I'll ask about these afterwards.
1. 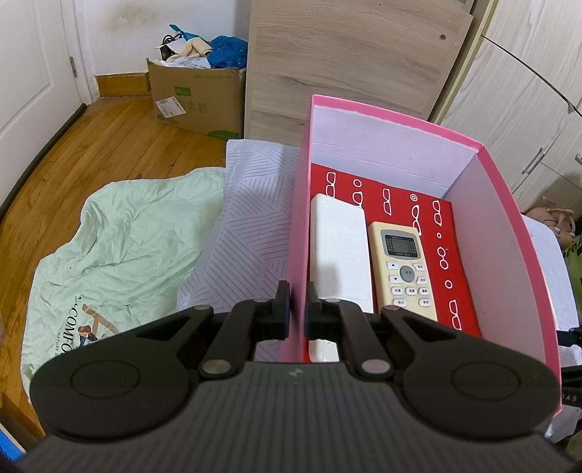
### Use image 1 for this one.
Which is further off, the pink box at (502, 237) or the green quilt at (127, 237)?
green quilt

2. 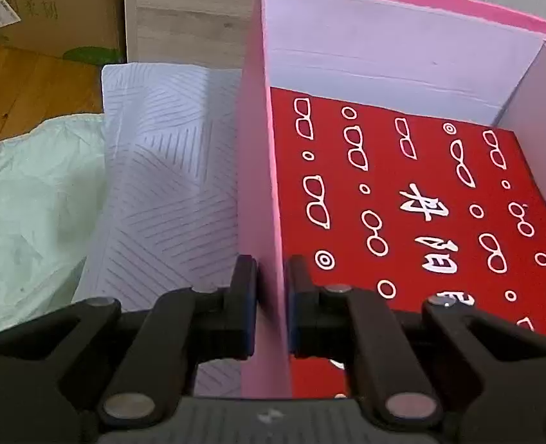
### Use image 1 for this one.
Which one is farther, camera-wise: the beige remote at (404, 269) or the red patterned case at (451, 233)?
red patterned case

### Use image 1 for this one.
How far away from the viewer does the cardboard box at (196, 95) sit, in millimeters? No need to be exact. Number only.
713

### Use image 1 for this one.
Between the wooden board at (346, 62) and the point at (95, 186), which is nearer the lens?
wooden board at (346, 62)

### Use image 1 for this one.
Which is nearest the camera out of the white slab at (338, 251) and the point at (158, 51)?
white slab at (338, 251)

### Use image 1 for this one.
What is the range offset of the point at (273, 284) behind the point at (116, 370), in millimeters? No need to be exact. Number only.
183

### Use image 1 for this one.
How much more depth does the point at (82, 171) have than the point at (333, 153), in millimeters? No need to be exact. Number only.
426

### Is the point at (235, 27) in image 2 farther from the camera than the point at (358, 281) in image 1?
yes

